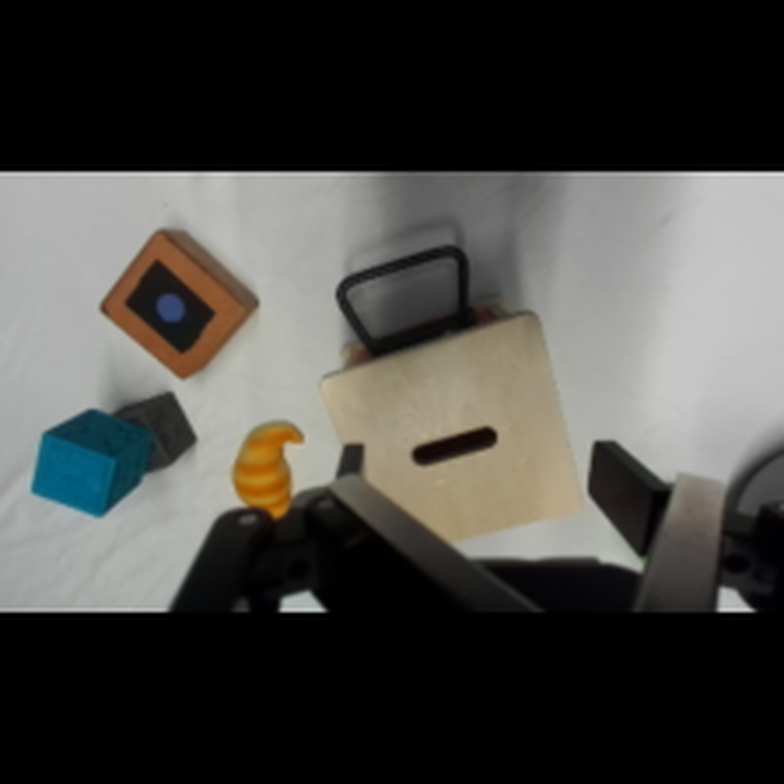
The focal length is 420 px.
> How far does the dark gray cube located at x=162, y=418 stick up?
48 mm
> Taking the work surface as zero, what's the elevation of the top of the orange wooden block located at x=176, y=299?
38 mm
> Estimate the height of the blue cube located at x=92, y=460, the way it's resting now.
99 mm
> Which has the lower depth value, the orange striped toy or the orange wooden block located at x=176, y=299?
the orange wooden block
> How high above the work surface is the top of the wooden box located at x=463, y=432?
106 mm
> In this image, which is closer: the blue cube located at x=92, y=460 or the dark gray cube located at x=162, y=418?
the blue cube
